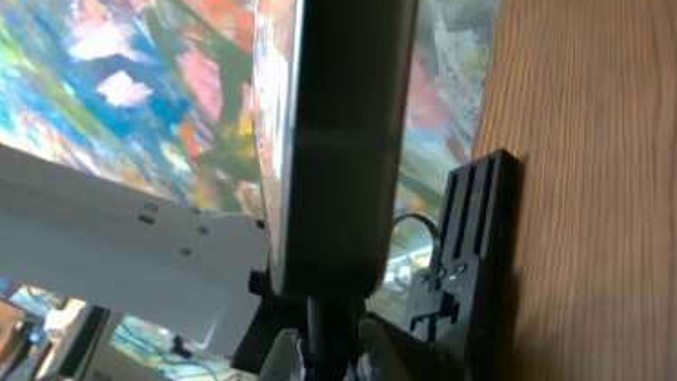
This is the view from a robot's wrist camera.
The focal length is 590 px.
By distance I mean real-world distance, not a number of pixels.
Distance (point (95, 95), point (668, 62))	118.9cm.
lens-to-point (626, 157) distance	40.2cm.
front-most of point (95, 95), point (575, 369)	Point (575, 369).
nearer of point (668, 62) and point (99, 84)	Point (668, 62).
point (201, 115) camera depth	124.8cm.
depth of point (75, 241)	27.3cm.
